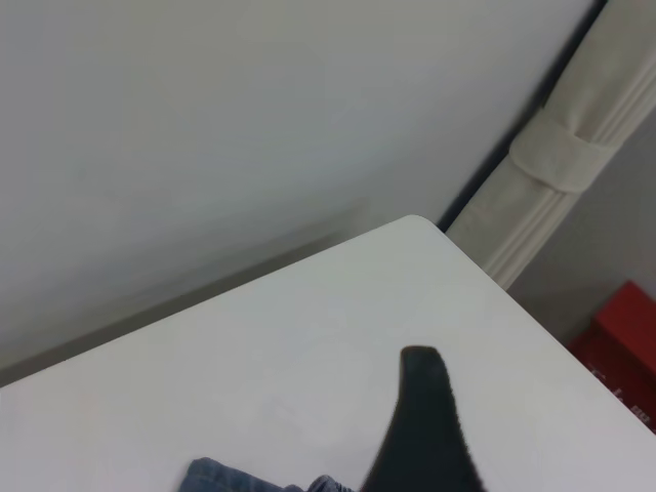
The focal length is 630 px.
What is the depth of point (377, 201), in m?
0.988
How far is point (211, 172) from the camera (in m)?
0.609
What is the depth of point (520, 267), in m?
1.432
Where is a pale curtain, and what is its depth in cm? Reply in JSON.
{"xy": [574, 154], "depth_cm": 119.4}
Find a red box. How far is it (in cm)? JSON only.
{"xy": [627, 339], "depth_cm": 140.9}
